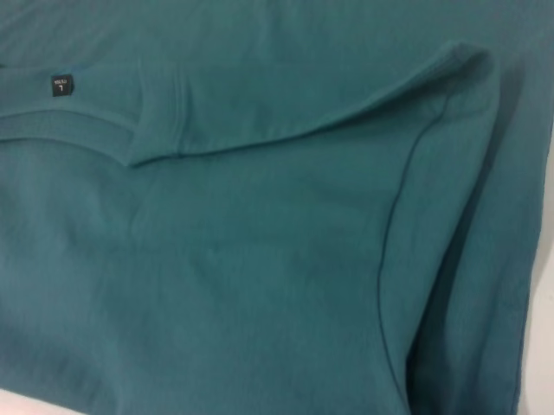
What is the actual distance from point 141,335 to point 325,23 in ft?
0.720

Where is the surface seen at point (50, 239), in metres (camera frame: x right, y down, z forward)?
(-0.134, 0.018, 0.305)

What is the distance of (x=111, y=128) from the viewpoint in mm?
341

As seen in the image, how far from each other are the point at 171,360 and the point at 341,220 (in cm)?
10.7

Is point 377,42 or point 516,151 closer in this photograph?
point 516,151

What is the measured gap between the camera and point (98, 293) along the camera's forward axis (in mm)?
278

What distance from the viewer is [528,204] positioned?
24.5cm

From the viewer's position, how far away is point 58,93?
0.372 metres

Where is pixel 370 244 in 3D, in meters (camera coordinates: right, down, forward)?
(0.043, 0.017, 0.255)

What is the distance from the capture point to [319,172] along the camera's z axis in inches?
11.19

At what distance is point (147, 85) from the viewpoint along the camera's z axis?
1.153 feet

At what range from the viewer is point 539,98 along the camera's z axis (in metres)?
0.271

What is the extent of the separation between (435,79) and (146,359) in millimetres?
210

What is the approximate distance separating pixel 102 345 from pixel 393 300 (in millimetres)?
146

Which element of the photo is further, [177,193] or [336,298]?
[177,193]

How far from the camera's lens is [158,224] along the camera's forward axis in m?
0.291

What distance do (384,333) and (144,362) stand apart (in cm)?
11.6

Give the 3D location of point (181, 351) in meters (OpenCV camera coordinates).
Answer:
(-0.048, 0.068, 0.253)

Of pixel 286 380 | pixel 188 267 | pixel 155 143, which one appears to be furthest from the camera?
pixel 155 143

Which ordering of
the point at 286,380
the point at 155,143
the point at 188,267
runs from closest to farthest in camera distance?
1. the point at 286,380
2. the point at 188,267
3. the point at 155,143

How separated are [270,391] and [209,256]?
0.077 metres

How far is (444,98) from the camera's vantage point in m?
0.286
